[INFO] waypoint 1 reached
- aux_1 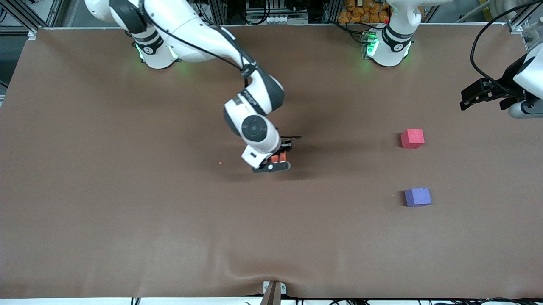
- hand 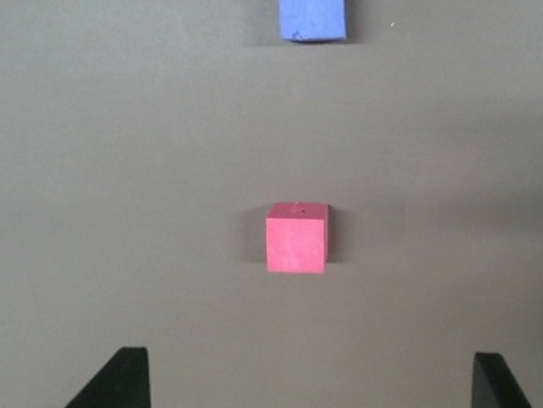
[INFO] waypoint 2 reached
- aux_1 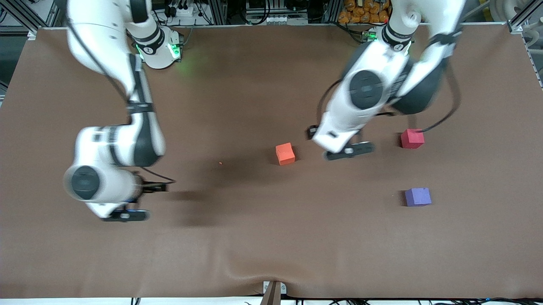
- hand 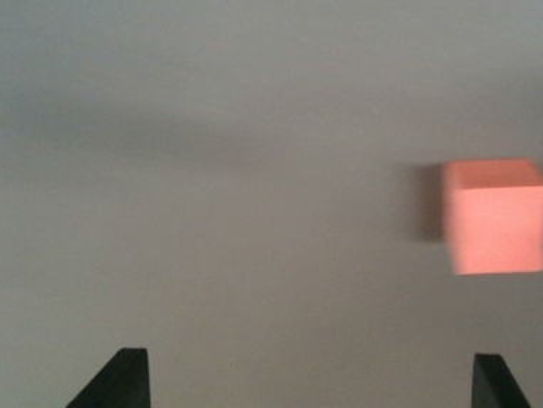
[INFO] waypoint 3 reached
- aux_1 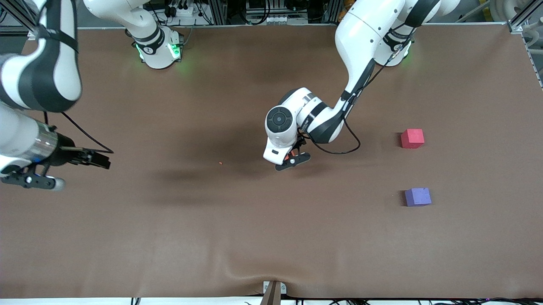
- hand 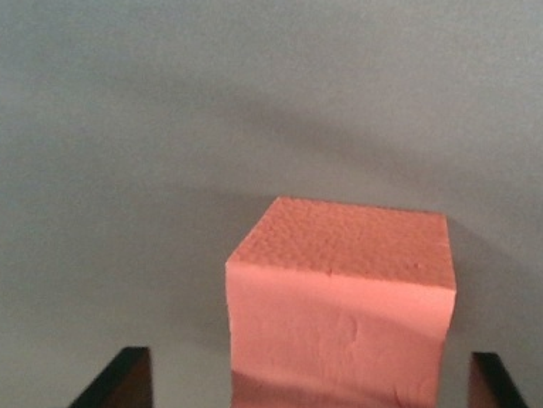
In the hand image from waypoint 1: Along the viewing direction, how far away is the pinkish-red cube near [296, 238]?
The camera is 22.4 inches from the pinkish-red cube near [296, 238].

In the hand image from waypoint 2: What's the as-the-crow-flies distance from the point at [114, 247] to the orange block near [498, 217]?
Straight line: 11.9 inches.

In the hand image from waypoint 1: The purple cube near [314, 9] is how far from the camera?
Depth: 19.9 inches.

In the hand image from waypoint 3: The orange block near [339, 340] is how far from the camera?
Around 5.5 inches.

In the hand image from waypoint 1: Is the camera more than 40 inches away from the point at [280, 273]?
No.

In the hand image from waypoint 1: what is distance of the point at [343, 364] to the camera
Roughly 26.0 inches from the viewpoint.

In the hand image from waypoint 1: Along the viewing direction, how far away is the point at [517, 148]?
The point at [517, 148] sits about 22.1 inches away.

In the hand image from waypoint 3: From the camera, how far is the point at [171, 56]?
The point at [171, 56] sits about 7.4 inches away.

